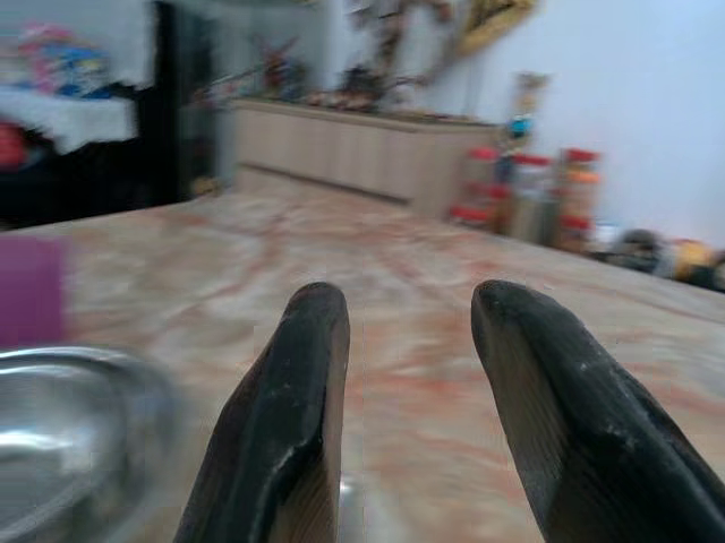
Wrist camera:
| nearer to lens (the surface at (232, 333) / the surface at (134, 382)) | The surface at (134, 382) |
| the surface at (67, 459) range from camera | 0.24 m |
| straight-line distance the surface at (440, 520) to the surface at (47, 519) | 0.19 m |
| dist the surface at (134, 382) to the surface at (67, 459) | 0.05 m |
| nearer the camera, the surface at (47, 519) or the surface at (13, 430) | The surface at (47, 519) |
